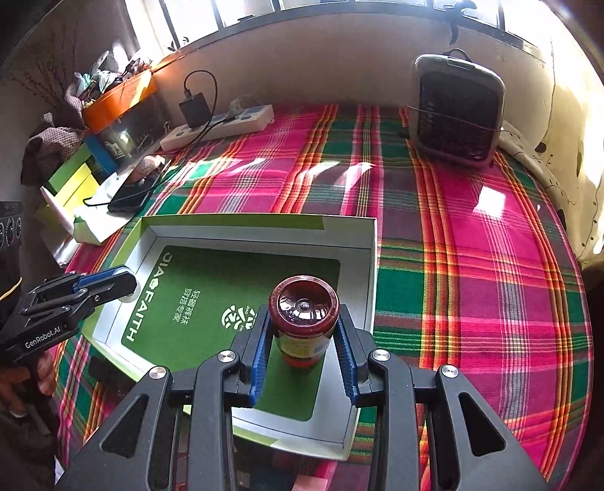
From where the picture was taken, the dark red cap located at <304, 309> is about 10 centimeters away.
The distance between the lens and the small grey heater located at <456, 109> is 17 centimeters.
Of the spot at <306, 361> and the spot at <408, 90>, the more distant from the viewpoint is the spot at <408, 90>.
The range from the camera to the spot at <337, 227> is 17 centimeters.
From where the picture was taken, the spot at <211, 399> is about 6 centimeters away.
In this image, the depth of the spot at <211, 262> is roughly 20 centimeters.
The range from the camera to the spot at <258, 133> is 35 centimeters.
